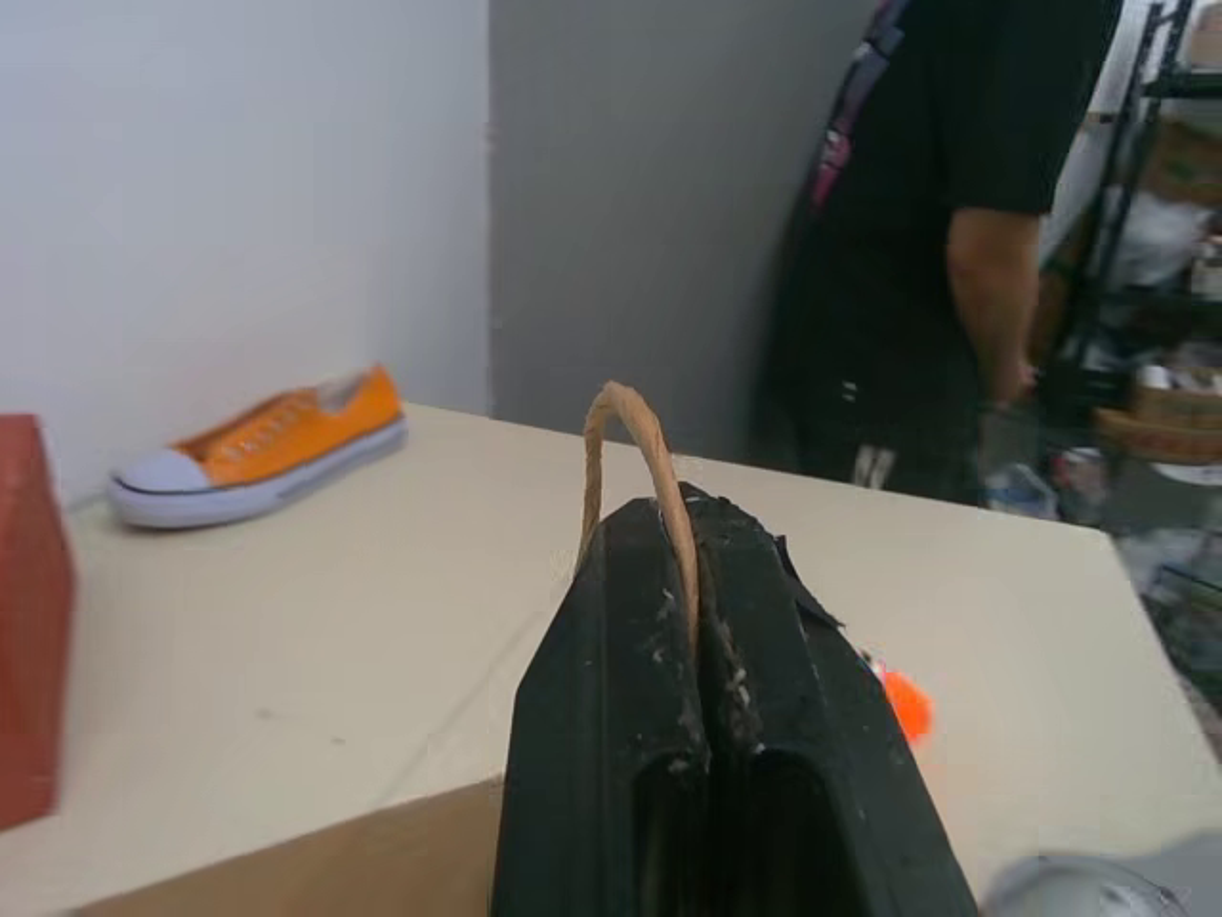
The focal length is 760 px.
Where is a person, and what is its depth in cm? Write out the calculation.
Pixel: (953, 228)
Endpoints: (804, 198), (1036, 254)
Size in pixels = sqrt((1036 - 804)**2 + (254 - 198)**2) = 239 px
Physical size ~ 26.2 cm
Distance from the camera = focal length * physical size / size in pixels = 760 * 26.2 / 239 = 83.3 cm
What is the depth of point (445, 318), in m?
0.92
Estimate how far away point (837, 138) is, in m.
0.85
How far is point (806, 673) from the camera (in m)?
0.06
